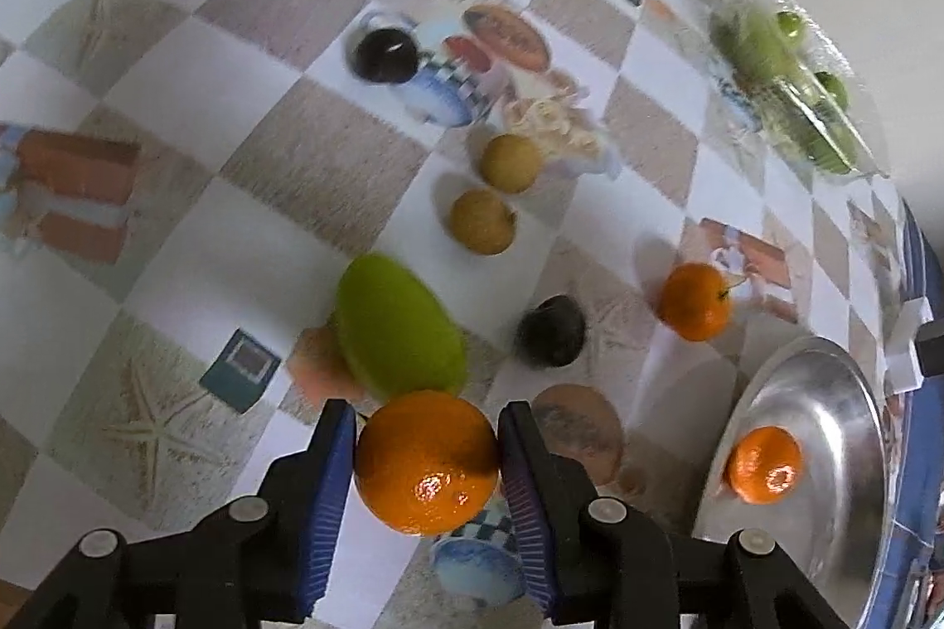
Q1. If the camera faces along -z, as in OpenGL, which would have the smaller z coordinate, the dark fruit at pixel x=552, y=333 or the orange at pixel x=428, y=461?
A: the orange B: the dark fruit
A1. B: the dark fruit

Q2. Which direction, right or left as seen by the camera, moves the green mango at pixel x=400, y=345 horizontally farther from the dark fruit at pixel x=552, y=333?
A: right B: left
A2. B: left

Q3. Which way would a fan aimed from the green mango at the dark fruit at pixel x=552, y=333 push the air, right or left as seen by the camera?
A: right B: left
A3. A: right

